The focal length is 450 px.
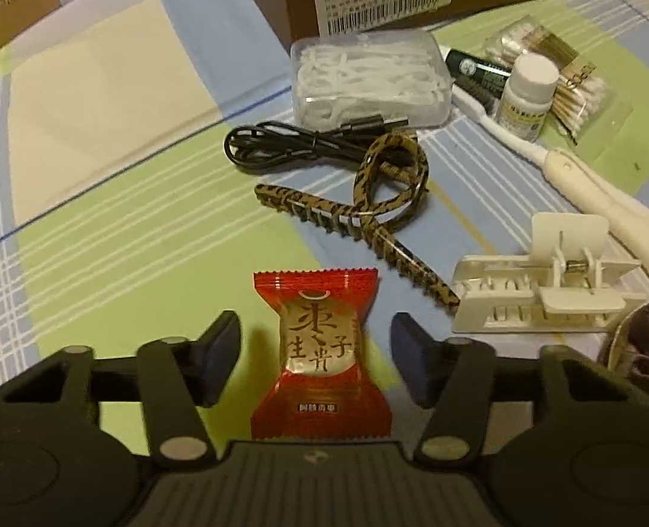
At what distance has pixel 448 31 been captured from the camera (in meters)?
0.273

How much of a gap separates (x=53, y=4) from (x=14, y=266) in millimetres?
275

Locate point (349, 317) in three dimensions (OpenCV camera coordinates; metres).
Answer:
(0.009, 0.020, 0.168)

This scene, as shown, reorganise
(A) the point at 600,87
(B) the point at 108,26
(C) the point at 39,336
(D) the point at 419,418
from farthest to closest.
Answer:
(B) the point at 108,26, (A) the point at 600,87, (C) the point at 39,336, (D) the point at 419,418

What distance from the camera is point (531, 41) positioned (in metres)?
0.226

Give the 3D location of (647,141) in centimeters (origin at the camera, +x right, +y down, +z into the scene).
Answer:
(21.0, -7.2, 22.6)

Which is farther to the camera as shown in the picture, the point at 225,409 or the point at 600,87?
the point at 600,87

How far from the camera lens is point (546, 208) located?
0.694 feet

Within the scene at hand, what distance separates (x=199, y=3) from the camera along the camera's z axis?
0.980 feet

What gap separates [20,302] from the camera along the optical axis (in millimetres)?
204

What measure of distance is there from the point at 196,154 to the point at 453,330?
16.4 cm

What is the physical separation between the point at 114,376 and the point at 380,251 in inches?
5.16

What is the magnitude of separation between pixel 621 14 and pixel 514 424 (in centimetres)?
35.5

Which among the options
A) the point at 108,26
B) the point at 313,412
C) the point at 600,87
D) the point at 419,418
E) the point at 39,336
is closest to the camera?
the point at 313,412

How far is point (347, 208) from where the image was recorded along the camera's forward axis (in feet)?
0.625

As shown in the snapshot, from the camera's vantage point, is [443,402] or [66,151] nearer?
[443,402]

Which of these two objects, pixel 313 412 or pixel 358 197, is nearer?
pixel 313 412

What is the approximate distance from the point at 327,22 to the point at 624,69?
0.224 m

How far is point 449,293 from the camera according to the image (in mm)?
175

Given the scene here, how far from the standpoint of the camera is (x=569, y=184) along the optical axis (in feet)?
0.668

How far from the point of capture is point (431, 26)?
10.88 inches

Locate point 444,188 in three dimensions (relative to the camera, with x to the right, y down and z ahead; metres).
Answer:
(0.061, -0.037, 0.220)

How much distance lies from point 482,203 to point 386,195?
4.9cm
